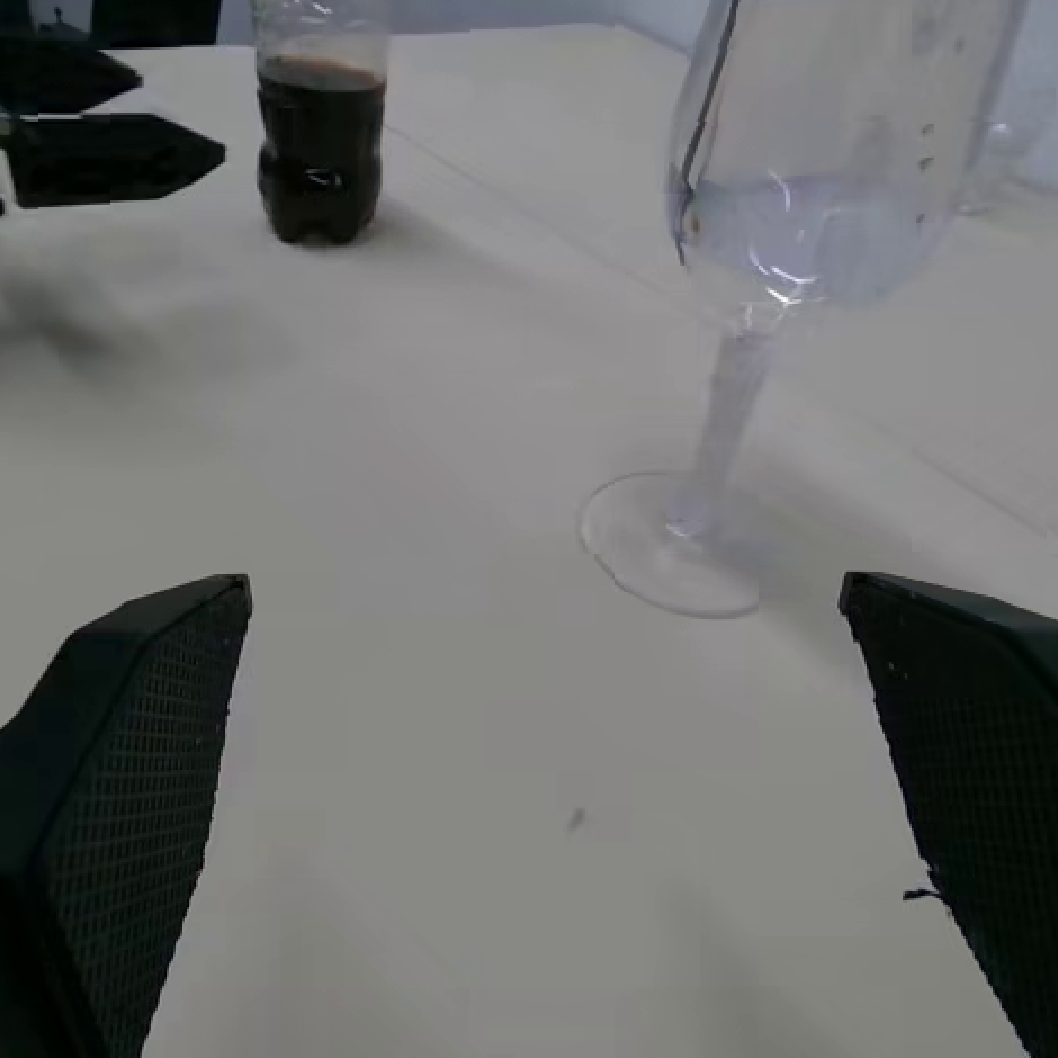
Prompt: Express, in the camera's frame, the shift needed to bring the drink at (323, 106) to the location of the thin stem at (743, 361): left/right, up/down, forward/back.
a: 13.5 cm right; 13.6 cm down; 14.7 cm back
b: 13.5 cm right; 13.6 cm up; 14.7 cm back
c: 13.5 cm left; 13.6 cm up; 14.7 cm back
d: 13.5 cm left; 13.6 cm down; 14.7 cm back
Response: a

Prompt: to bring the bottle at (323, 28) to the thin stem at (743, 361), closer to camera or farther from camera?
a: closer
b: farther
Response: a

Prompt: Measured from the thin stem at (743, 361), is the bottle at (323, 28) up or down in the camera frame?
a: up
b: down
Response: a

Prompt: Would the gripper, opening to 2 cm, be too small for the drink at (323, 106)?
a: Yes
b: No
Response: a

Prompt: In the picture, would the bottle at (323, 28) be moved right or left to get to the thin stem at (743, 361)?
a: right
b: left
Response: a

